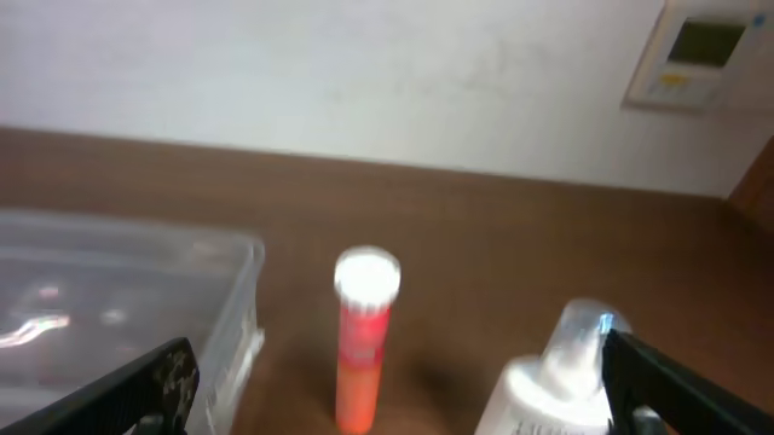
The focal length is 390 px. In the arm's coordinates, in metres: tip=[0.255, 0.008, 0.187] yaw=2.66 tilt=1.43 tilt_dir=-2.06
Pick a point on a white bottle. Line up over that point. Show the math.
White bottle: pixel (549, 399)
Spot straight below the gripper: below the image
Error right in the image ≈ 0.090 m
Error up in the image ≈ 0.054 m
Image right, in the arm's axes = (cos(yaw), sin(yaw)) = (cos(2.66), sin(2.66)) = (-0.886, 0.463)
Image up, in the arm's axes = (-sin(yaw), cos(yaw)) = (-0.463, -0.886)
Move = error right × image right + error up × image up = 0.090 × (-0.886, 0.463) + 0.054 × (-0.463, -0.886) = (-0.105, -0.006) m
Goal = tip + move = (0.255, 0.008) + (-0.105, -0.006) = (0.150, 0.002) m
Length of the move = √((-0.105)² + (-0.006)²) = 0.105 m
Lined up to begin with (within 0.02 m)? 0.105 ≥ 0.02, so no
